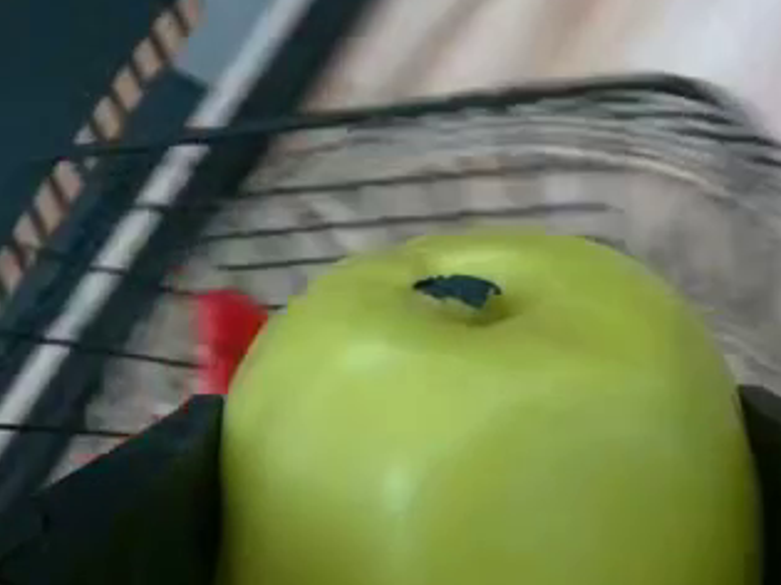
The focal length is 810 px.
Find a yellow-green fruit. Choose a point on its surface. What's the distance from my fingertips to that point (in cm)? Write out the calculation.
Where the fingertips would meet: at (469, 432), depth ~ 11.0 cm
Yellow-green fruit: at (494, 521), depth ~ 7.4 cm
Ahead = object depth - fingertip depth = 7.4 - 11.0 = -3.6 cm
Right of the fingertips ~ -0.1 cm
Down from the fingertips ~ 0.2 cm
Total distance = sqrt(ahead**2 + right**2 + down**2) = sqrt((-3.6)**2 + (-0.1)**2 + 0.2**2) = 3.6 cm
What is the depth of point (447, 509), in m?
0.074
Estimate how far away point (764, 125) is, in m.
0.319
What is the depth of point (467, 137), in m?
0.345
